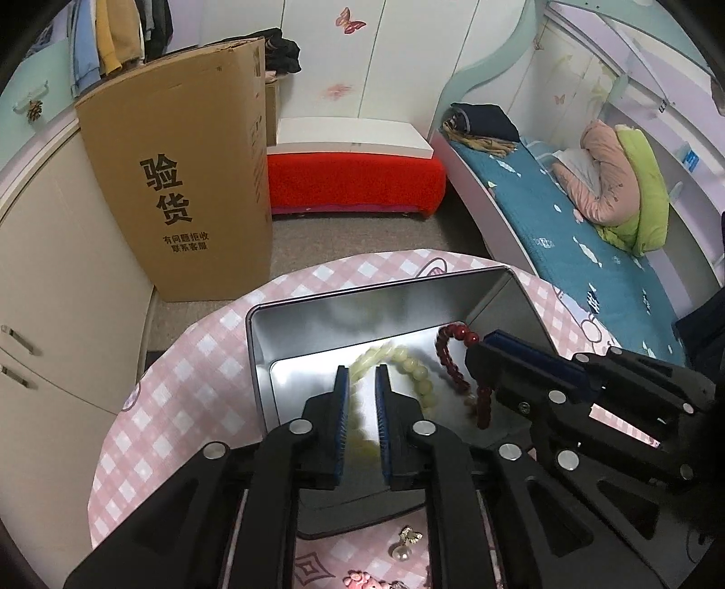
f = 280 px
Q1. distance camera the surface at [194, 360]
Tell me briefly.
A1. Approximately 157mm.

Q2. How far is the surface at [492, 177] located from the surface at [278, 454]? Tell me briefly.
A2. approx 1136mm

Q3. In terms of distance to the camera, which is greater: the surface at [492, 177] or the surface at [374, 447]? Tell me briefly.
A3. Probably the surface at [492, 177].

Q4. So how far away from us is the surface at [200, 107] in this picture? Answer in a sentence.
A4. The surface at [200, 107] sits about 391mm away.

